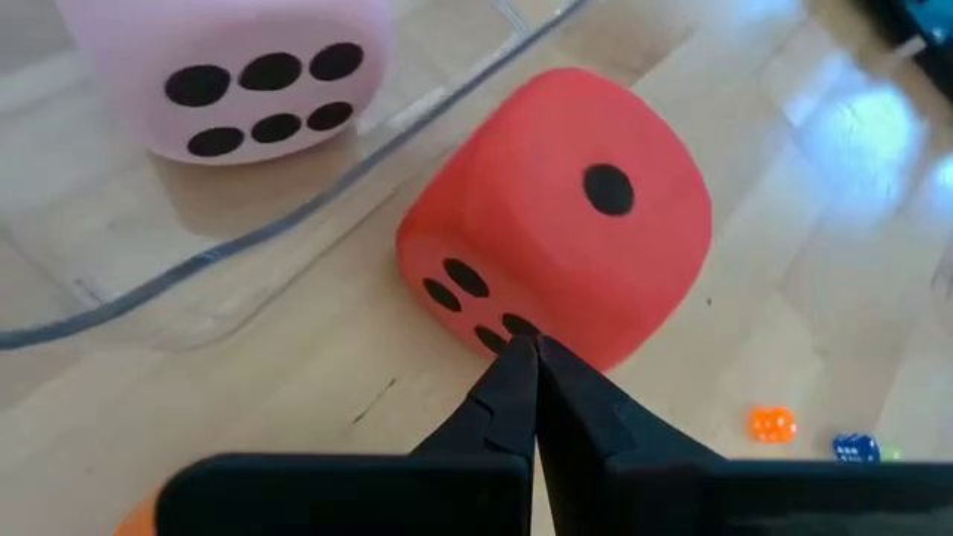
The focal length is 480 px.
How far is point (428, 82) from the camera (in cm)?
24.2
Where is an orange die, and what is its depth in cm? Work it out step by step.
Pixel: (772, 423)
Endpoints: (751, 425), (795, 425)
Apparent size = 795 − 751 = 44 px
True size ≈ 2.3 cm
Distance = focal length × true size / apparent size = 480 × 2.3 / 44 = 25.1 cm
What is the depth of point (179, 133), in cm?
15.4
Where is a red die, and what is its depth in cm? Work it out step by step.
Pixel: (554, 235)
Endpoints: (468, 143), (661, 322)
Apparent size = √((661 − 468)² + (322 − 143)²) = 263 px
True size ≈ 8.2 cm
Distance = focal length × true size / apparent size = 480 × 8.2 / 263 = 15.0 cm
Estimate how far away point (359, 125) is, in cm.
22.2
